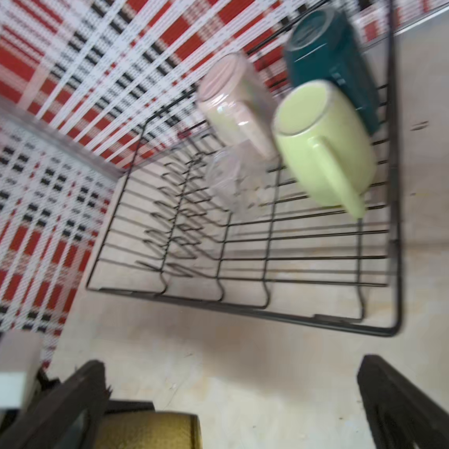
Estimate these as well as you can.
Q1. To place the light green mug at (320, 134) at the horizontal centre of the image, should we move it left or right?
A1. Left.

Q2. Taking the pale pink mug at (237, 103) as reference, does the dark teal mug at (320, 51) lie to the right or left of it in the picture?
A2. Right.

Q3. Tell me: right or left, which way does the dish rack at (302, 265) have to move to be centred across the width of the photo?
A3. Left.

